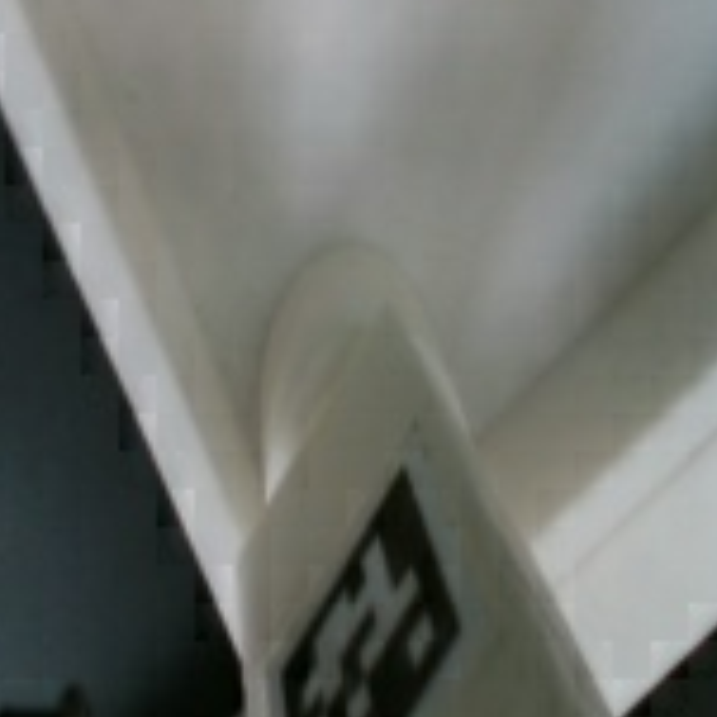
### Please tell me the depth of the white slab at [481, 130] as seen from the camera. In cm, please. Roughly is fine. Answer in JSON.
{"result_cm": 13}

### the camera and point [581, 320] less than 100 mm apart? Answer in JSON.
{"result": false}

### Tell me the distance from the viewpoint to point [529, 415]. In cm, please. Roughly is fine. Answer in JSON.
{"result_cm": 14}

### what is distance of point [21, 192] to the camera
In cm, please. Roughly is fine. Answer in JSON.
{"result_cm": 13}

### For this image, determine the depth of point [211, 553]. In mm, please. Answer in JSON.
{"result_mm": 111}

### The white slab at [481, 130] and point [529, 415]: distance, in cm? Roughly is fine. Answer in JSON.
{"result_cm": 3}

